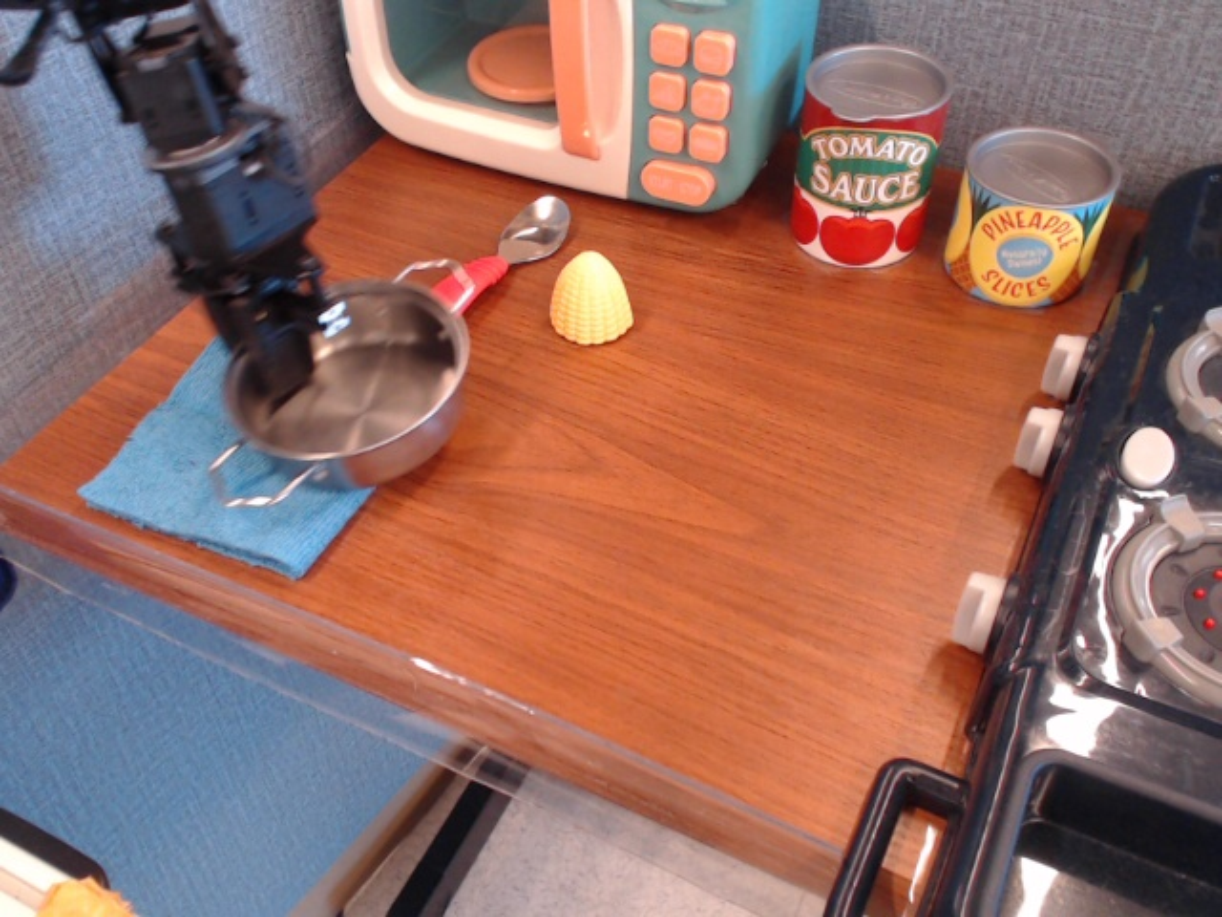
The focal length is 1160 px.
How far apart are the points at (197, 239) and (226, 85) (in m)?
0.063
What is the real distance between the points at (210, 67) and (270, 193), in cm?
5.2
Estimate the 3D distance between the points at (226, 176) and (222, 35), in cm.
5.1
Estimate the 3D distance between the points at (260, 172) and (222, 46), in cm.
4.9
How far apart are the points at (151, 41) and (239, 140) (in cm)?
4.9
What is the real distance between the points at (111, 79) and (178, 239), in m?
0.077
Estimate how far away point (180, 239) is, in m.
0.484
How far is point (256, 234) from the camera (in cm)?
46.1
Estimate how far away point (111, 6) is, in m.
0.393
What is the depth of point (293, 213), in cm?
47.3
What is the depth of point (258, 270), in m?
0.451
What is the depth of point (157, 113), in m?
0.426
